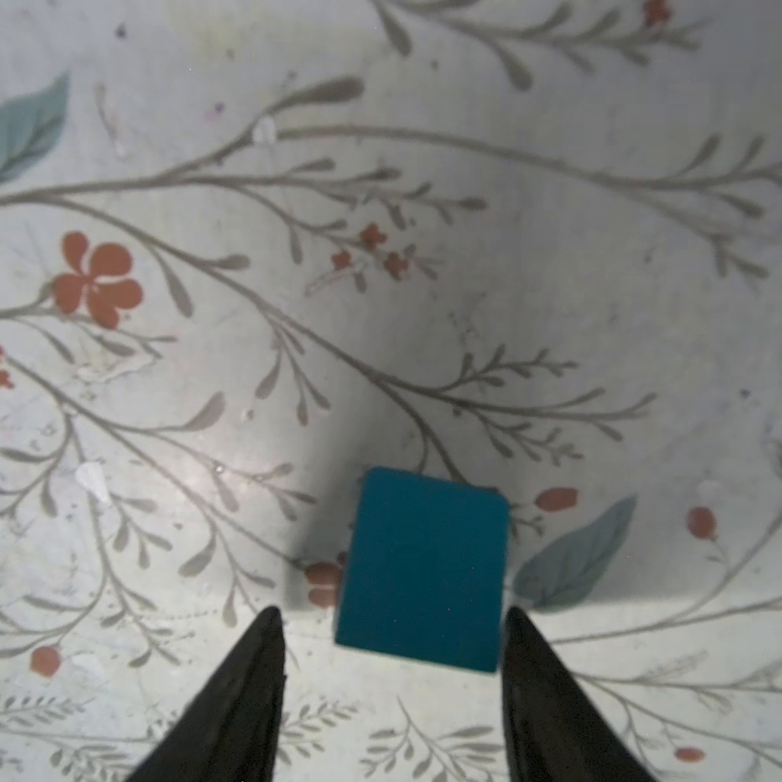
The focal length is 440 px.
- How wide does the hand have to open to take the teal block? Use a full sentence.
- In reality, the teal block is 3.0 centimeters wide.
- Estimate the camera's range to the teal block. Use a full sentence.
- The distance from the camera to the teal block is 8.4 centimeters.
